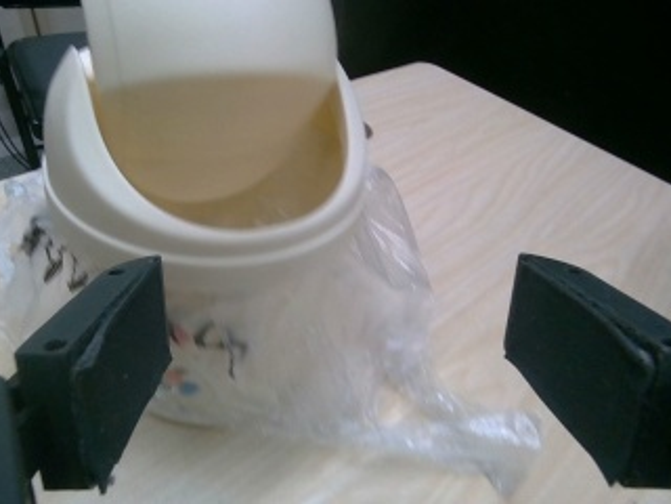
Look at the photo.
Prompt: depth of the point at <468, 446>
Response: Looks like 10.4 inches.

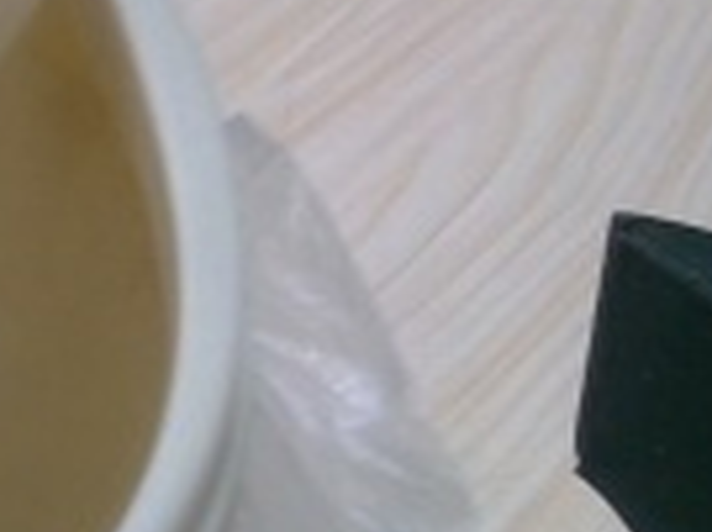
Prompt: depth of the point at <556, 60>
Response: Looks like 16.1 inches.

